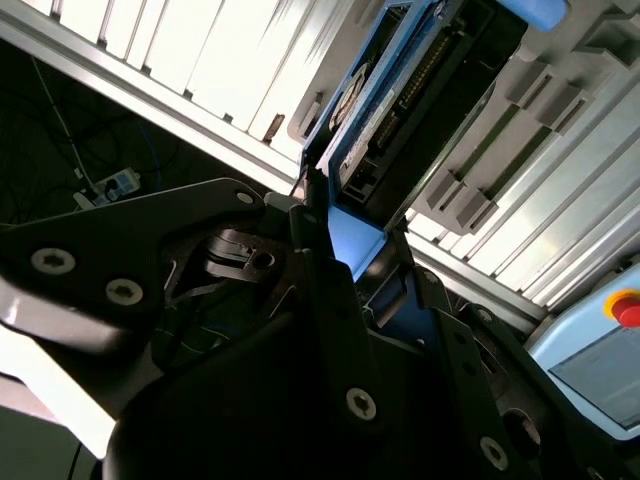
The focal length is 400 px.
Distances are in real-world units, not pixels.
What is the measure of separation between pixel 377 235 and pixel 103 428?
9.4 cm

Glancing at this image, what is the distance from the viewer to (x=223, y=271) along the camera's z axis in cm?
10.5

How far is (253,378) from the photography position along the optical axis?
6.9 centimetres

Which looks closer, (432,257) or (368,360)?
(368,360)

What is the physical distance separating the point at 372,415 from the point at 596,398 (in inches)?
21.19

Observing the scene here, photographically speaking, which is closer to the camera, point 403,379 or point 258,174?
point 403,379

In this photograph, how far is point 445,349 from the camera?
0.088 m

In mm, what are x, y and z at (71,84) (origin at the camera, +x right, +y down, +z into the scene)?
(-721, -448, 1142)

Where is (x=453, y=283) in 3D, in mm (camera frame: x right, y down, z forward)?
(148, 50, 432)

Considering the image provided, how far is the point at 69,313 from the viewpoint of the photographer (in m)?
0.061

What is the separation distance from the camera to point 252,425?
6.1 cm

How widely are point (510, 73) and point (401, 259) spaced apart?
27.2 cm

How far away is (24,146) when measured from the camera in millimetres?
1233

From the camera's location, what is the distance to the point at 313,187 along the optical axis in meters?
0.139

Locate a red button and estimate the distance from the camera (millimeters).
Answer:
(627, 311), 374 millimeters

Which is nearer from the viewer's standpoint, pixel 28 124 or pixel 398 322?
pixel 398 322

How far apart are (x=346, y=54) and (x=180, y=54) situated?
0.461ft

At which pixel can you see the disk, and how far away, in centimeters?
(395, 120), 13.0 centimeters

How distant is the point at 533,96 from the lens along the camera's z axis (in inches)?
12.26
